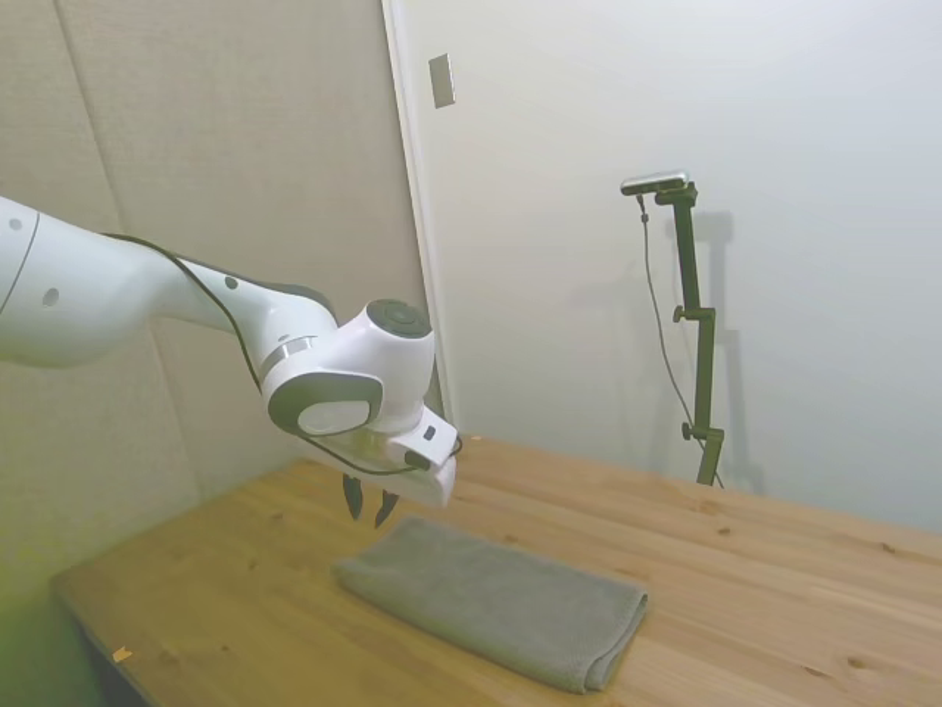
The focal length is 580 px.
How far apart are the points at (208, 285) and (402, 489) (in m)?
0.327
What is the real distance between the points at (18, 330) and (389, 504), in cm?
46.2
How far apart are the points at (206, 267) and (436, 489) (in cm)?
35.1
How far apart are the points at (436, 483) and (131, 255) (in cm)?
39.3
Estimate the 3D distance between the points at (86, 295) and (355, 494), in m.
0.435
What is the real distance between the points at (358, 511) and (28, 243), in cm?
50.5
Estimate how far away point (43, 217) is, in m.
0.413
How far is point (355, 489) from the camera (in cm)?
75.1
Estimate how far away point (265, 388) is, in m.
0.562
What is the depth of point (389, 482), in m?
0.711
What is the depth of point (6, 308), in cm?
39.1
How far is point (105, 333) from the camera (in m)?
0.421
